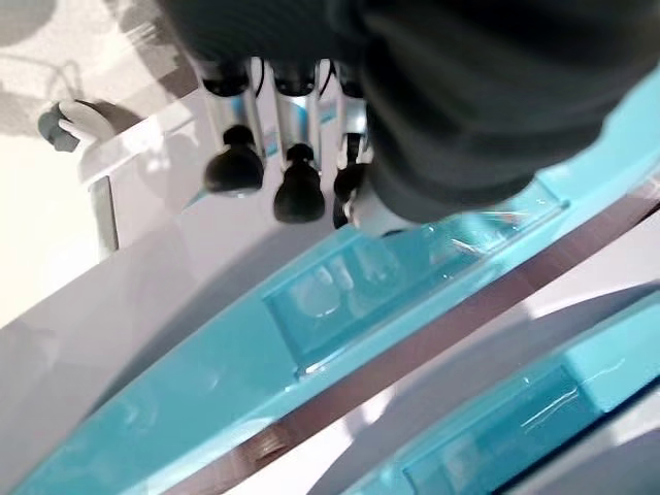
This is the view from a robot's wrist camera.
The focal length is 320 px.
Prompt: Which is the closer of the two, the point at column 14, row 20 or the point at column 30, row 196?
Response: the point at column 14, row 20

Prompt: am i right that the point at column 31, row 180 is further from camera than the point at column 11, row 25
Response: yes

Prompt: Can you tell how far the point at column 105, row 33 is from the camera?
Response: 49.0 cm

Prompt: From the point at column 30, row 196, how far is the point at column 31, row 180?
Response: 3.3 cm

